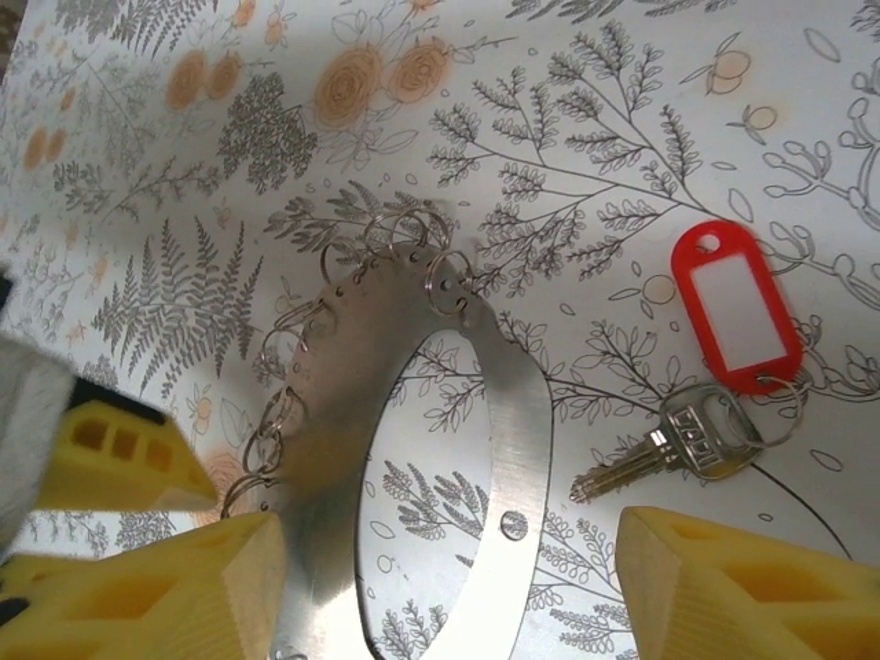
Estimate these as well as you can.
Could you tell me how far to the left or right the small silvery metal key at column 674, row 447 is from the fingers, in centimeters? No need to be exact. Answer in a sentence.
The off-center distance of the small silvery metal key at column 674, row 447 from the gripper centerline is 6 cm to the right.
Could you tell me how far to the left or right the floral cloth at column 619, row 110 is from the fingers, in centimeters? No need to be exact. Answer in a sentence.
The off-center distance of the floral cloth at column 619, row 110 from the gripper centerline is 6 cm to the right.
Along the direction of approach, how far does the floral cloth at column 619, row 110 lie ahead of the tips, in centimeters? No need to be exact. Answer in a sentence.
In the pointing direction, the distance still to close between the jaws and the floral cloth at column 619, row 110 is 12 cm.
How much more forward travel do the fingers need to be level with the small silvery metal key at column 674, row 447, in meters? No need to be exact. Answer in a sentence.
The small silvery metal key at column 674, row 447 lies ahead of the gripper tips, along the gripper axis, by 0.05 m.
